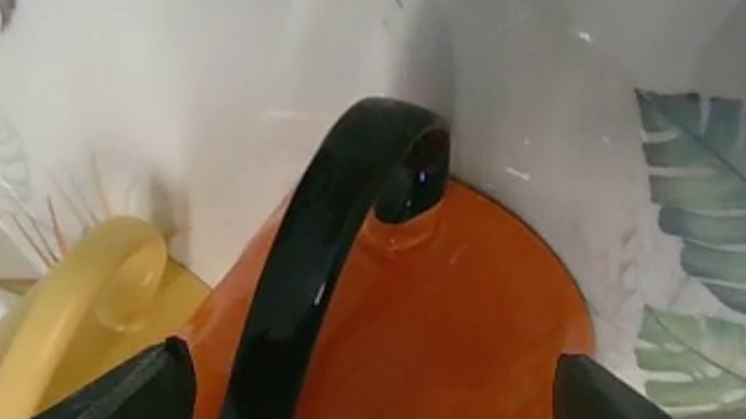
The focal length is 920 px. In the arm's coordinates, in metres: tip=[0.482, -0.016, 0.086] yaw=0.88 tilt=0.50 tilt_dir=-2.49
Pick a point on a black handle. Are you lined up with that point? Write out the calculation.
Black handle: at (381, 164)
Spot straight below the gripper: (523, 161)
Gap right in the image ≈ -0.012 m
Gap up in the image ≈ 0.018 m
Image right, in the arm's axes = (cos(yaw), sin(yaw)) = (cos(0.88), sin(0.88)) = (0.637, 0.771)
Image up, in the arm's axes = (-sin(yaw), cos(yaw)) = (-0.771, 0.637)
Move = gap right · image right + gap up · image up = -0.012 · (0.637, 0.771) + 0.018 · (-0.771, 0.637) = (-0.022, 0.002) m
Goal = tip + move = (0.482, -0.016) + (-0.022, 0.002) = (0.460, -0.014) m
Distance to move = √((-0.022)² + 0.002²) = 0.022 m
Lined up (within 0.02 m)? 0.022 ≥ 0.02, so no
